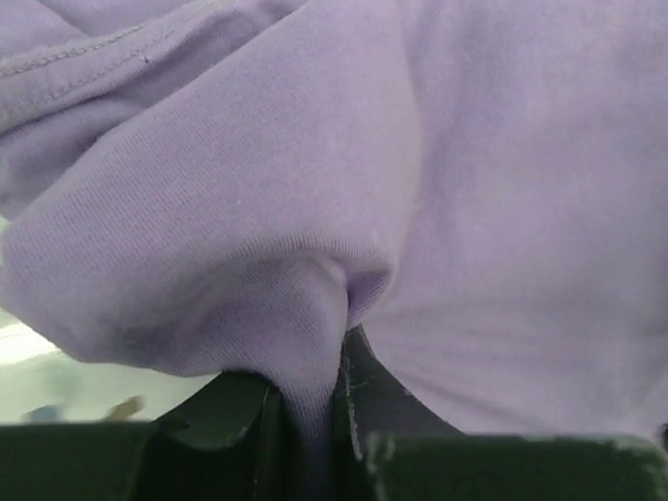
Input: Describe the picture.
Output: A close-up shows soft, pale purple fabric hanging in folds and pinched between the dark jaws of a gripper, with a pale, blurry surface behind it.
Input: depth from camera for the surface at column 335, row 428
Give it in centimetres. Round it.
Output: 9
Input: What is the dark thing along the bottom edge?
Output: It is the gripper, with its jaws closed on the fabric.
